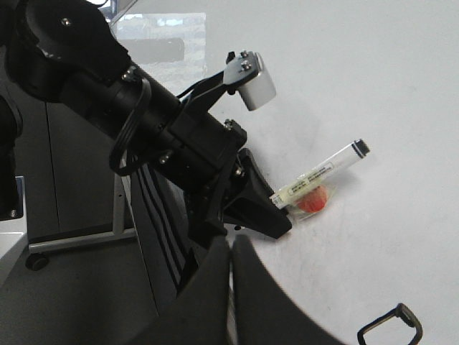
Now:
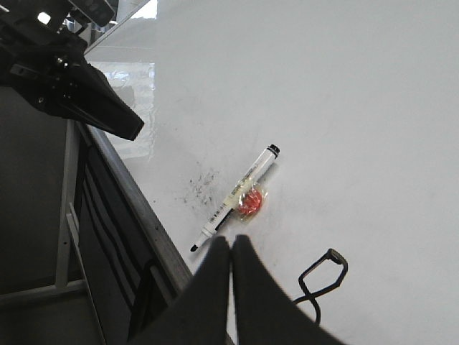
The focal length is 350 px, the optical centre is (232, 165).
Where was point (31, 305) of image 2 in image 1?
[92, 249]
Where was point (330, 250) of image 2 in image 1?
[400, 305]
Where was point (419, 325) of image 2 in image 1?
out of view
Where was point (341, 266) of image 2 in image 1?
[414, 330]
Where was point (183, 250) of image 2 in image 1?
hidden
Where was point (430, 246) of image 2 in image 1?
out of view
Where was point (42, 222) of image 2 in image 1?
[98, 177]
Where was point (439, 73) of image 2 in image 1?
out of view
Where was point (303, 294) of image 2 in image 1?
out of view
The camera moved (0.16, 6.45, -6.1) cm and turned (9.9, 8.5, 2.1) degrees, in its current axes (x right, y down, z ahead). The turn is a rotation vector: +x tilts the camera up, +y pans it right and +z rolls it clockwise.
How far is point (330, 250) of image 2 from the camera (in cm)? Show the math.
Match in image 1: (400, 305)
Lens distortion: small
Without the rotation = (400, 305) rotated by (-9.9, -8.5, -2.1) degrees = (357, 364)
Parallax in y = 364 - 250 = 114 px
Pixels from centre = 364 - 165 = 199 px
Depth = (focal length * move down - pixels from centre * move ahead) / parallax = (350 * 6.45 - 199 * (-6.1)) / 114 = (2257.5 - (-1213.9)) / 114 = 3471.4 / 114 = 30.5 cm
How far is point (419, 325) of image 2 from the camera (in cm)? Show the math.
Match in image 1: out of view, so can't triangulate
Estimated depth: about 24.4 cm
